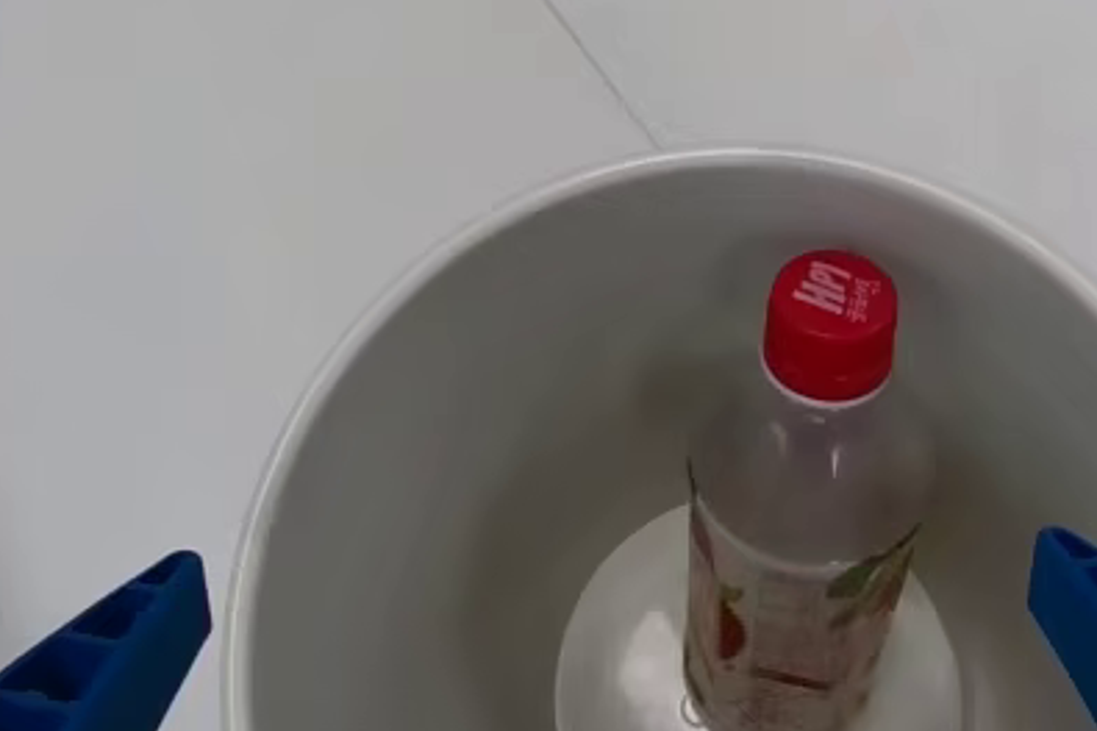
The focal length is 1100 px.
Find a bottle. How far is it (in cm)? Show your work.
Pixel: (806, 507)
Opposite edges: (693, 477), (913, 534)
Size in the image = √((913 − 693)² + (534 − 477)²) = 227 px
Actual size ≈ 5.4 cm
Depth = focal length × actual size / size in the image = 1100 × 5.4 / 227 = 26.2 cm
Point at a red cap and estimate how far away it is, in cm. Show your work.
Pixel: (831, 326)
Opposite edges: (822, 401), (839, 252)
Size in the image = √((839 − 822)² + (401 − 252)²) = 150 px
Actual size ≈ 3.3 cm
Depth = focal length × actual size / size in the image = 1100 × 3.3 / 150 = 24.2 cm
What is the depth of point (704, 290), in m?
0.306
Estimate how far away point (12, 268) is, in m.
0.547
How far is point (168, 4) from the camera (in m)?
0.610
